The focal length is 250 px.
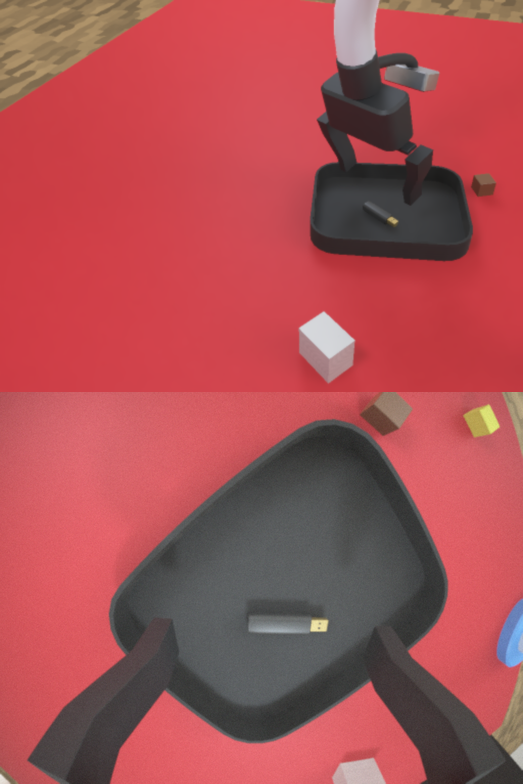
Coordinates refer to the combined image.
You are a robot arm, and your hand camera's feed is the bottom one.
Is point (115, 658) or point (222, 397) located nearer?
point (222, 397)

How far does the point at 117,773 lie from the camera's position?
0.748 feet

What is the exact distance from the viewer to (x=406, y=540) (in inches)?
6.36

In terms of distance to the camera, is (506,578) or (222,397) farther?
(506,578)

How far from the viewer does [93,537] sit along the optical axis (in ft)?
0.488

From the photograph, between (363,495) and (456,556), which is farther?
(456,556)

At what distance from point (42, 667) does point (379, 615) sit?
1.024ft

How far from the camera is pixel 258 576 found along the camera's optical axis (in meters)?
0.162

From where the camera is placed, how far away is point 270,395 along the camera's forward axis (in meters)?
0.130

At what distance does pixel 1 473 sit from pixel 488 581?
46.8cm

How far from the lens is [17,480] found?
126mm

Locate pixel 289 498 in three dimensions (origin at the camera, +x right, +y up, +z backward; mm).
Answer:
(17, 55, -149)

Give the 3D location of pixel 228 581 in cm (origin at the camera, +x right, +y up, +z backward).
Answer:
(-2.1, 0.4, -16.2)

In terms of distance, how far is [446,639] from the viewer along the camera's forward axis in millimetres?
196

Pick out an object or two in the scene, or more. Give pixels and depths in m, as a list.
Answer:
- tray (288, 557): 0.160 m
- block (358, 773): 0.221 m
- plug (285, 622): 0.160 m
- cube (387, 412): 0.117 m

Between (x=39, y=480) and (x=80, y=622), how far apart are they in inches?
4.69

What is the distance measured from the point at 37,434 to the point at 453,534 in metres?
0.349

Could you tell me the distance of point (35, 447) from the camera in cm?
12.1
